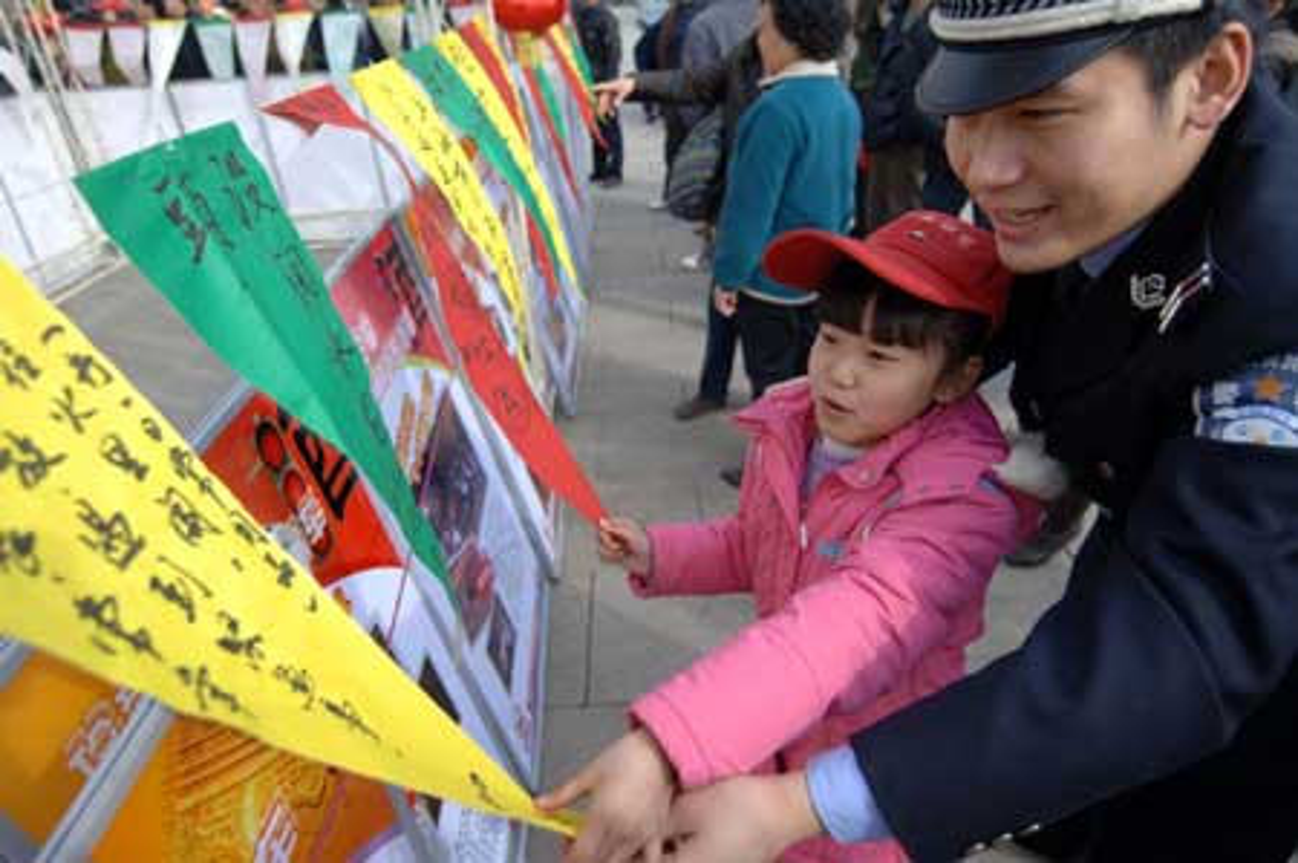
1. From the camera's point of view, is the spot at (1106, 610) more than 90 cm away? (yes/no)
yes
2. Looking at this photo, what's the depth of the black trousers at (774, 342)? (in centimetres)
Around 348 cm.
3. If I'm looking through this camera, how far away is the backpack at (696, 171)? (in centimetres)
Estimated at 372 cm.
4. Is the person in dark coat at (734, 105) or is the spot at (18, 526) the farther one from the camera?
The person in dark coat at (734, 105), by depth.
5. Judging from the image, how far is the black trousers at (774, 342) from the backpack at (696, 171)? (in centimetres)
Somewhere around 65 cm.
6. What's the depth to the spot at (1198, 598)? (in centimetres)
Roughly 135 cm.
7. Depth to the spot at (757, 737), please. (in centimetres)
Its depth is about 148 cm.
